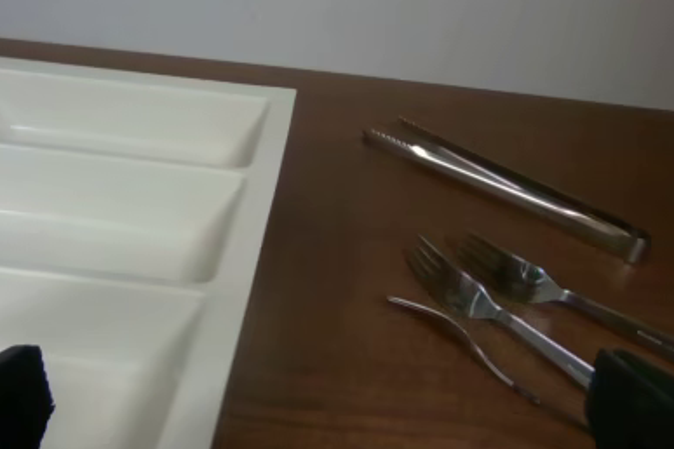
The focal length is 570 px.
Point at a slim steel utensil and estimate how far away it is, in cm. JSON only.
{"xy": [601, 228], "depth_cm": 39.3}
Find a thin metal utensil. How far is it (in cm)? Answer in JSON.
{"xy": [516, 277], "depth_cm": 34.5}
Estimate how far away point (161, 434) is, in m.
0.191
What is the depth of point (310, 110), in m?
0.534
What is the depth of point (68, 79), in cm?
42.9
